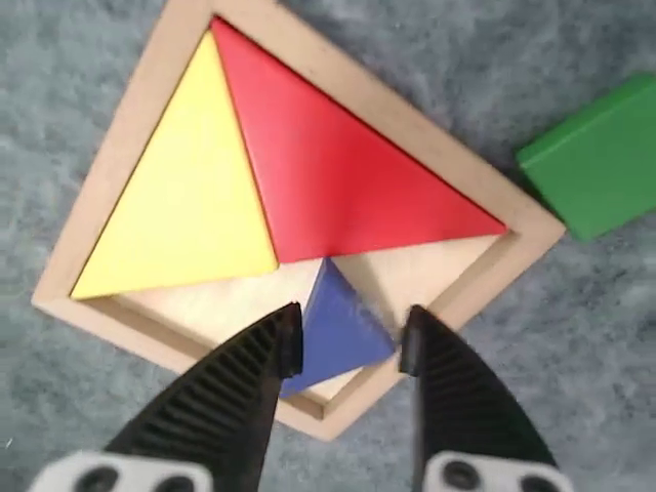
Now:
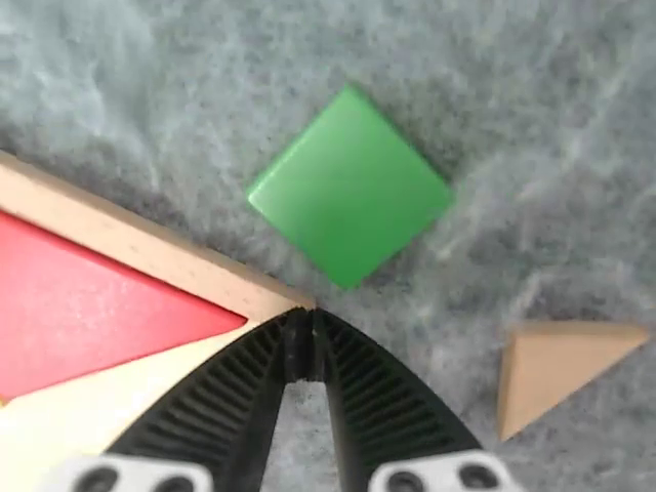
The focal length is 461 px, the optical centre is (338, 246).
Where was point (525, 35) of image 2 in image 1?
out of view
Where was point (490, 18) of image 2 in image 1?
out of view
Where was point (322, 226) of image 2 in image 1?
[581, 191]
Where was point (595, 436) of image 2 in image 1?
out of view
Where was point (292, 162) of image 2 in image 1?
[573, 139]
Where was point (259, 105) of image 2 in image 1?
[539, 86]
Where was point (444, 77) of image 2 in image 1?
out of view
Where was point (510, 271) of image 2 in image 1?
out of view
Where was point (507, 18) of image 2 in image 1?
out of view
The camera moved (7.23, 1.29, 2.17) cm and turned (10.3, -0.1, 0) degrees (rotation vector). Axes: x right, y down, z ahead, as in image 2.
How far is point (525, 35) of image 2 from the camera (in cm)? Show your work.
Match in image 1: out of view, so can't triangulate
Depth ≈ 10.3 cm
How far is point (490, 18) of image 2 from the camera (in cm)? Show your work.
Match in image 1: out of view, so can't triangulate
Depth ≈ 10.2 cm
